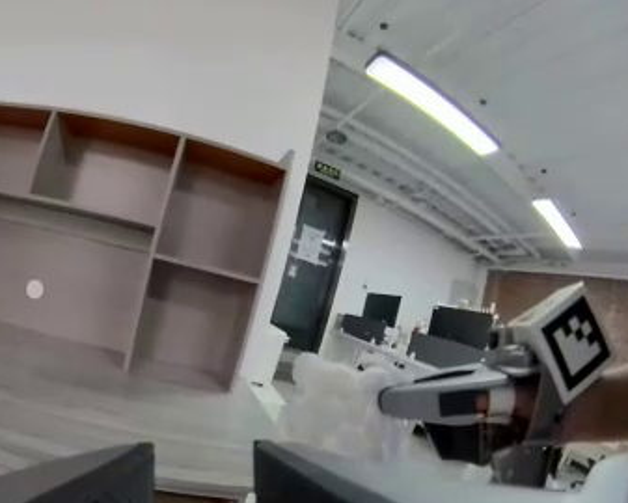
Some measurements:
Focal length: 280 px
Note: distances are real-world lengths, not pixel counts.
How far is point (164, 282) located from point (302, 313)? Answer: Roughly 3280 millimeters.
Is point (416, 92) nearer the camera than point (433, 258) is? Answer: Yes.
Please give distance of point (105, 308) from point (433, 258). Answer: roughly 4912 millimeters
Distance from camera: which is greater, point (105, 308) or point (302, 313)? Answer: I'd go with point (302, 313).
Point (286, 94) and point (164, 282): which is further from the camera? Answer: Point (286, 94) is deeper.
the depth at point (148, 356)? Answer: Roughly 592 millimeters.
